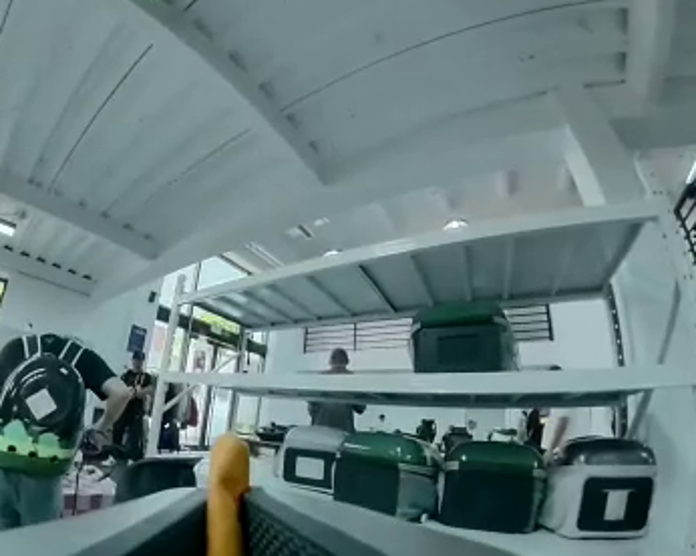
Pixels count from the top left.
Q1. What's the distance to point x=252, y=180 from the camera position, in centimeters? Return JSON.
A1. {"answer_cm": 213.8}

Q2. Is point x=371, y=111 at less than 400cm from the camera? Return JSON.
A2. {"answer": true}

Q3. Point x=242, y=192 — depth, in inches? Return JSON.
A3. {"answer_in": 87.9}

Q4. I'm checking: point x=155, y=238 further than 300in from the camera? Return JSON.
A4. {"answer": false}

